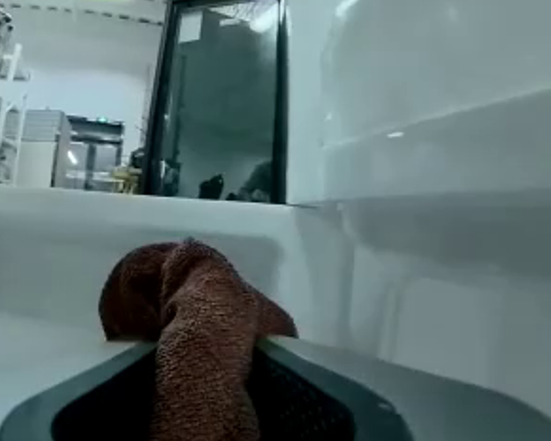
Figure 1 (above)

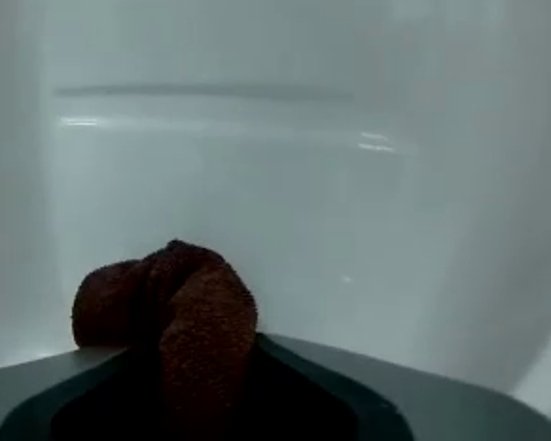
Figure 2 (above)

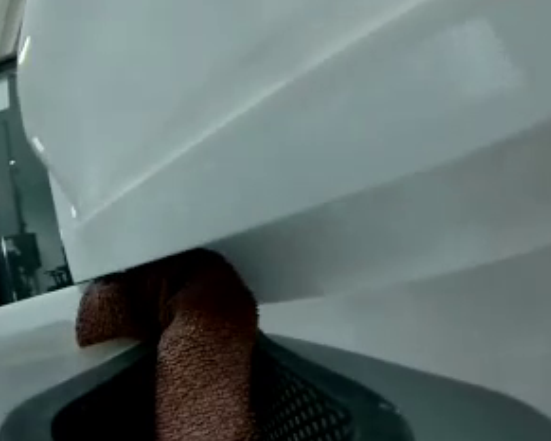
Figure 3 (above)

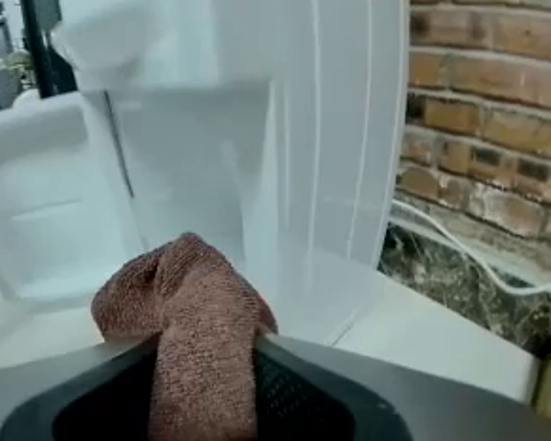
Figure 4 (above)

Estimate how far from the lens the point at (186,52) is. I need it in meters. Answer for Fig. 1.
0.69 meters
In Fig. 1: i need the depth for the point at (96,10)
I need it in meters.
2.61 meters
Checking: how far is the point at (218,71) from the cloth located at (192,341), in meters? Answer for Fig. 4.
0.11 meters
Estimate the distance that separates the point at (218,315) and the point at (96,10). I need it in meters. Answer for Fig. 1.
4.34 meters
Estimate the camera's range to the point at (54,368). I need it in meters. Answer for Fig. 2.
0.06 meters
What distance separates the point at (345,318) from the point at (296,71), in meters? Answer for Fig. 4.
0.38 meters
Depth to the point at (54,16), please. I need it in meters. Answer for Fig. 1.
2.41 meters
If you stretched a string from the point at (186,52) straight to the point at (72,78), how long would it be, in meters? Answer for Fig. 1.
3.40 meters
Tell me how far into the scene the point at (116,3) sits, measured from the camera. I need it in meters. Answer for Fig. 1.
2.59 meters
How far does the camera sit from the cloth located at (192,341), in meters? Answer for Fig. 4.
0.09 meters
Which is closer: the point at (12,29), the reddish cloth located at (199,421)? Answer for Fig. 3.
The reddish cloth located at (199,421)
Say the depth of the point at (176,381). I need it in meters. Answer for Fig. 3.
0.08 meters
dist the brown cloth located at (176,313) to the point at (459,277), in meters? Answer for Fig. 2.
0.11 meters
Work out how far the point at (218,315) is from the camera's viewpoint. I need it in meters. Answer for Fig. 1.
0.09 meters
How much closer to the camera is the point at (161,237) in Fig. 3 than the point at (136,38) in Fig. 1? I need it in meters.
3.01 meters
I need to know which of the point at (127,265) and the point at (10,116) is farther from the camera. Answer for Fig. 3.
The point at (10,116)
